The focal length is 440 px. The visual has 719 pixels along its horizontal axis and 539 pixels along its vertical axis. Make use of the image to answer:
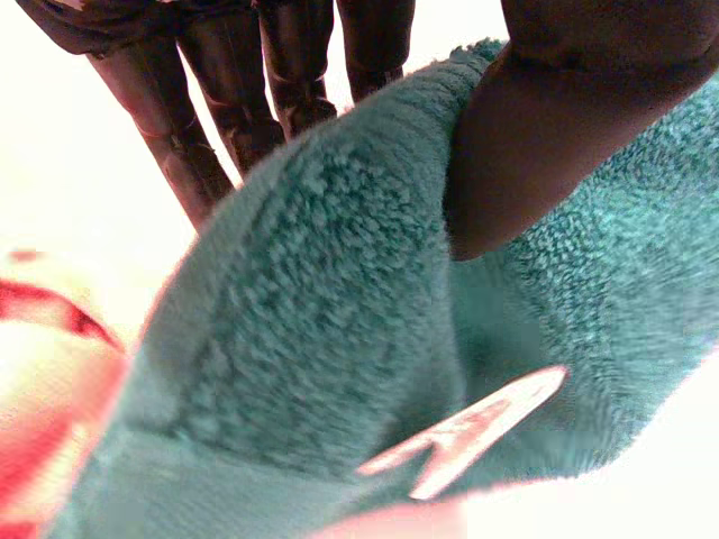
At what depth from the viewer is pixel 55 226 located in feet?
1.947

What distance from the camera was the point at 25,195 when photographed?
0.571 meters

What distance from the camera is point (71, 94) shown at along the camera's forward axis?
57.1cm

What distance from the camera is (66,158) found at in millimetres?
583

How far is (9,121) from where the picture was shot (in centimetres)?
54.8

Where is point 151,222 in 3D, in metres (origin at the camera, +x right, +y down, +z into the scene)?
(-0.310, -0.075, 0.650)

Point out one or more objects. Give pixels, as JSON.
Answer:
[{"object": "pale label", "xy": [472, 432]}]

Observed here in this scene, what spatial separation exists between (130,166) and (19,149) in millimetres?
127

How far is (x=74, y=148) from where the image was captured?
23.05 inches

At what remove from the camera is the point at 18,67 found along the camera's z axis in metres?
0.541

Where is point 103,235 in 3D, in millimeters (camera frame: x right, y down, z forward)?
(-365, -54, 624)

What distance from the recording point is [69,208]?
0.597 m
